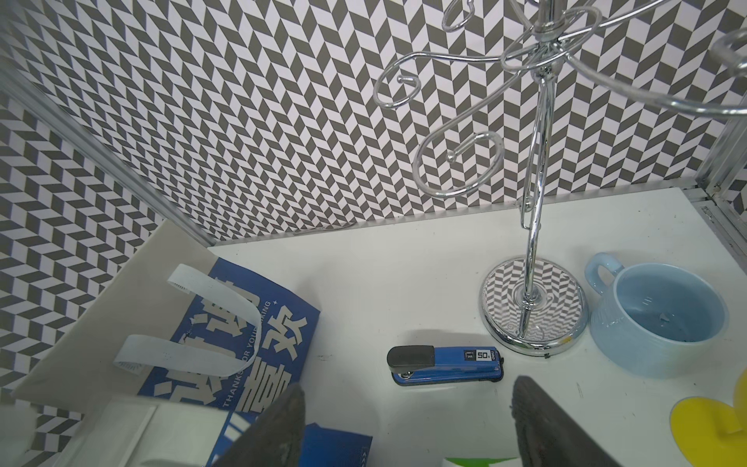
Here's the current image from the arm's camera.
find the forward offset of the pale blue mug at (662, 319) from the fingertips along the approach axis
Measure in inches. About 7.3 inches, forward only.
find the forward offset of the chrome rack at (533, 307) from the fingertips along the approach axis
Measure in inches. About 9.2 inches, forward only.
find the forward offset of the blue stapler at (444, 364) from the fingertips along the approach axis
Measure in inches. About 6.9 inches, forward only.
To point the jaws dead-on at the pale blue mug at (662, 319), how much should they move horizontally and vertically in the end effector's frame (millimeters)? Move 331 millimeters right and 134 millimeters down.
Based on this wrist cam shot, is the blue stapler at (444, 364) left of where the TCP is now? no
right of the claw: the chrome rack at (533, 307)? yes
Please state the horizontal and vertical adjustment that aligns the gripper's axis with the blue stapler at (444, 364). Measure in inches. Go 2.7 inches right and 7.7 inches down.
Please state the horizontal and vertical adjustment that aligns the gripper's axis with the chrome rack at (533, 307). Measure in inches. It's 7.9 inches right and 6.2 inches down.
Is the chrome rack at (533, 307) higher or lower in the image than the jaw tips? In the image, the chrome rack at (533, 307) appears higher than the jaw tips.
